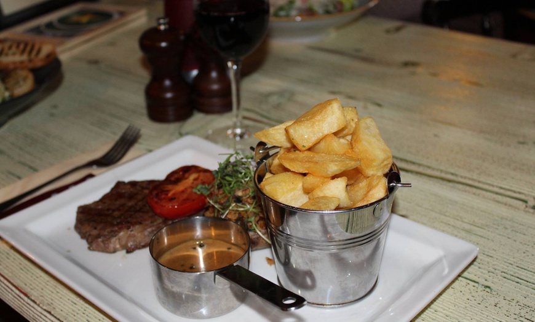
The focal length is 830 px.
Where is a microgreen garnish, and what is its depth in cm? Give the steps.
Position in the image: (233, 188)
Edges: (227, 157), (268, 242)
Size in the image = sqrt((268 - 227)^2 + (242 - 157)^2) = 94 px
Actual size ≈ 7.9 cm
Distance = focal length * actual size / size in the image = 830 * 7.9 / 94 = 69.8 cm
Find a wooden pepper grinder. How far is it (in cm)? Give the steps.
Position in the image: (166, 73)
Edges: (160, 18), (171, 121)
Size in the image = sqrt((171 - 160)^2 + (121 - 18)^2) = 104 px
Actual size ≈ 11.1 cm
Distance = focal length * actual size / size in the image = 830 * 11.1 / 104 = 88.6 cm
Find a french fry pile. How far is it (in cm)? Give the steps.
Position in the image: (327, 160)
Edges: (272, 162), (391, 156)
Size in the image = sqrt((391 - 272)^2 + (162 - 156)^2) = 119 px
Actual size ≈ 8.3 cm
Distance = focal length * actual size / size in the image = 830 * 8.3 / 119 = 57.9 cm
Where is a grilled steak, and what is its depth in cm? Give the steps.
Position in the image: (120, 219)
Edges: (79, 234), (149, 207)
Size in the image = sqrt((149 - 79)^2 + (234 - 207)^2) = 75 px
Actual size ≈ 6.1 cm
Distance = focal length * actual size / size in the image = 830 * 6.1 / 75 = 67.5 cm
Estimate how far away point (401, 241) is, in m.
0.66
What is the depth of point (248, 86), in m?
1.01
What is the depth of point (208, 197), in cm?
69.7
